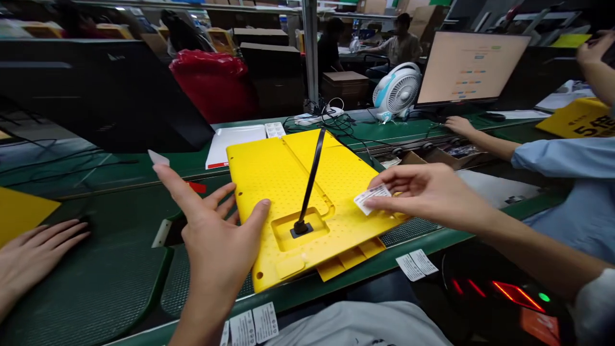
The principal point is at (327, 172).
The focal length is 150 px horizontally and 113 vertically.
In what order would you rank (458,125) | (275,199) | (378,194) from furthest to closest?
(458,125) → (275,199) → (378,194)

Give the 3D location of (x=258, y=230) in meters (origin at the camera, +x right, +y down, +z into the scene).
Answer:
(-0.077, 0.086, 0.172)

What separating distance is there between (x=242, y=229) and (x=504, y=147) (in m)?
0.810

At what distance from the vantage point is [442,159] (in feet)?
2.483

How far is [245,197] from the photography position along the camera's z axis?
22.4 cm

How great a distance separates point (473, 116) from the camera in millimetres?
883

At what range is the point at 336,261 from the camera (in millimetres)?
235

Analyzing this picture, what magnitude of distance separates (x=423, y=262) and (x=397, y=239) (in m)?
0.065

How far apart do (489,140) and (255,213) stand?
81.3cm

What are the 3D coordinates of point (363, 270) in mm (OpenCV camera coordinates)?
(66, 240, 284)

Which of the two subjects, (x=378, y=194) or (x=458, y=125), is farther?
(x=458, y=125)

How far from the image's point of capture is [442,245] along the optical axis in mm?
327

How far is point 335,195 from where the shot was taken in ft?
0.747

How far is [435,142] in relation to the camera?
0.757 metres

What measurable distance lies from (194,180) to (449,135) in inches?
42.80

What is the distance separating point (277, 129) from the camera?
0.668 meters

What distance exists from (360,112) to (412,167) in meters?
0.839

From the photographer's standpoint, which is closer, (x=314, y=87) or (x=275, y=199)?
(x=275, y=199)

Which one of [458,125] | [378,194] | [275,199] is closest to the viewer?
[378,194]

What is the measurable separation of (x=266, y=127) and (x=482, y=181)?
113.0cm

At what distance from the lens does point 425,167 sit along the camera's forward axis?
0.161 metres

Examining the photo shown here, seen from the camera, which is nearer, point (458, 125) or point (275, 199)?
point (275, 199)

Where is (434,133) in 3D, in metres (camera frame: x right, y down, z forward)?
(0.513, -0.249, 0.736)
